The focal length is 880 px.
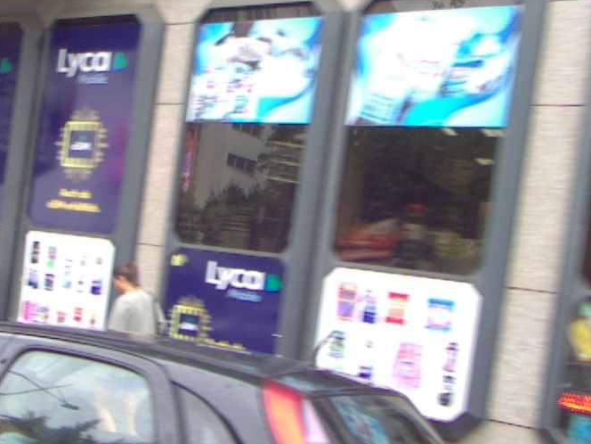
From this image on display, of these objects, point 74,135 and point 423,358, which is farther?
point 74,135

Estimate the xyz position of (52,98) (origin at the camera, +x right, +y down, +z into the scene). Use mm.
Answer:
(-2906, -1418, 10382)

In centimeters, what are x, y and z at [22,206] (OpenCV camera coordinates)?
(-334, -20, 1052)

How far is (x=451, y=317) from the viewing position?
7.81 m

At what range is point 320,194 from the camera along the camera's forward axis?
28.1 ft

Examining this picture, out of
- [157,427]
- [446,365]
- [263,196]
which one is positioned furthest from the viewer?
[263,196]

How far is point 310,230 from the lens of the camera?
28.2ft

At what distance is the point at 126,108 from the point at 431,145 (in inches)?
133

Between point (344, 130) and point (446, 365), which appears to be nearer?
point (446, 365)

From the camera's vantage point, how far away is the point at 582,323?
7.78 m

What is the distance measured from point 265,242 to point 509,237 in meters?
2.39

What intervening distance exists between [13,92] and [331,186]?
4544mm

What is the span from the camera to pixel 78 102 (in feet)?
33.4

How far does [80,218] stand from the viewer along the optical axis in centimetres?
995

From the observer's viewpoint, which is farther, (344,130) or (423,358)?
(344,130)

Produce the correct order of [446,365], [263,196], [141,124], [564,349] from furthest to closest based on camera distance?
1. [263,196]
2. [141,124]
3. [446,365]
4. [564,349]

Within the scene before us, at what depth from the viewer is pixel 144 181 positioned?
31.7ft

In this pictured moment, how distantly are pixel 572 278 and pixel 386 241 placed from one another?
169 cm

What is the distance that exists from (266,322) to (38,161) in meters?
3.64

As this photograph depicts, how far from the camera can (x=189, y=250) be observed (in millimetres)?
9163

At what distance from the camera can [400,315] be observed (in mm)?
8033

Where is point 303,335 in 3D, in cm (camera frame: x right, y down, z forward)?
(7, 106, 855)

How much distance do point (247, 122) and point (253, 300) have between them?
174 cm
